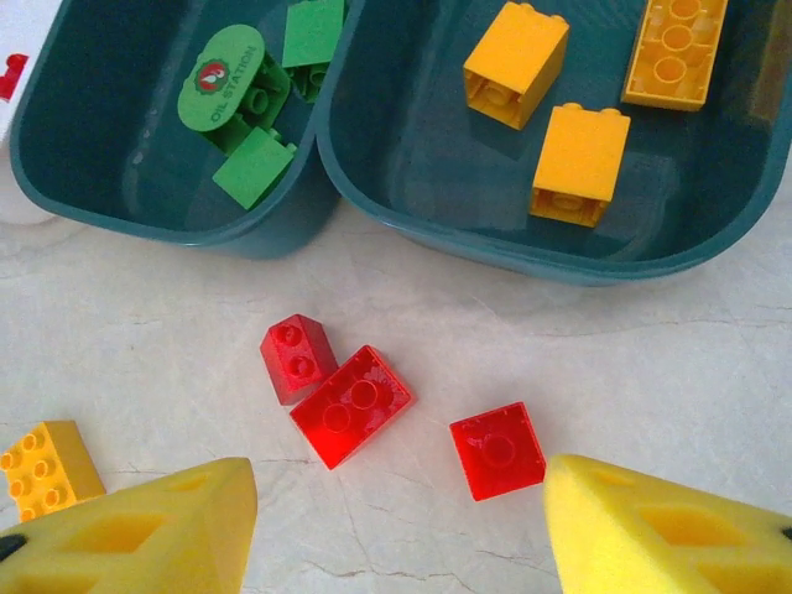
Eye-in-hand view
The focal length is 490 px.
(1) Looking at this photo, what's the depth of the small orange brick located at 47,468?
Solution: Roughly 242 millimeters.
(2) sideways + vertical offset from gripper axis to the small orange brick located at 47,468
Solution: Left: 174 millimeters, down: 111 millimeters.
